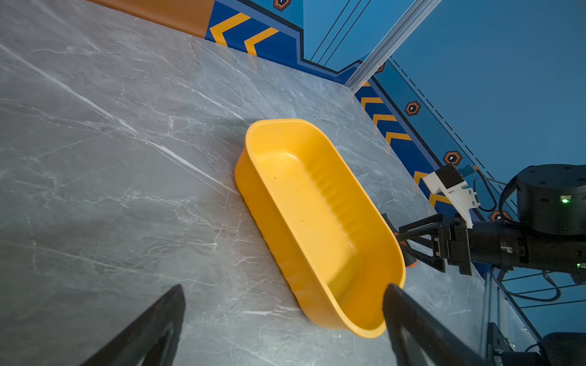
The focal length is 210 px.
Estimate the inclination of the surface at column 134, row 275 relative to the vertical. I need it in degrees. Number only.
90
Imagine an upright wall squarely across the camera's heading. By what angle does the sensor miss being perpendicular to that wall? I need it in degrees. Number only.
49
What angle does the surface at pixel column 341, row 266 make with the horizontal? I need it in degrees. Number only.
1
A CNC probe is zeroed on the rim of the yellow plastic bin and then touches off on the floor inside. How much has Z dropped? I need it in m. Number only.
0.064
